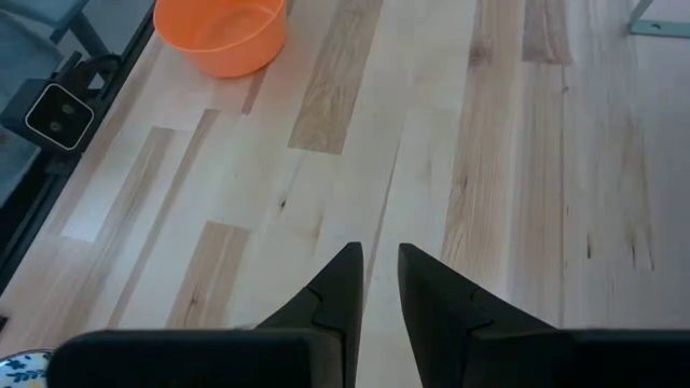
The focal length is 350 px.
Suppose the photo fades out column by column, beginning on the right. Is the patterned bowl at x=23, y=366 gone before the middle of the picture?
[A] yes
[B] no
[B] no
Would shoving the patterned bowl at x=23, y=366 rightward bring it closer to the middle of the picture?
[A] yes
[B] no
[A] yes
Of the two sideways gaps around the green stand at x=643, y=27, is the gap to the left border the smaller one?
[A] no
[B] yes
[A] no
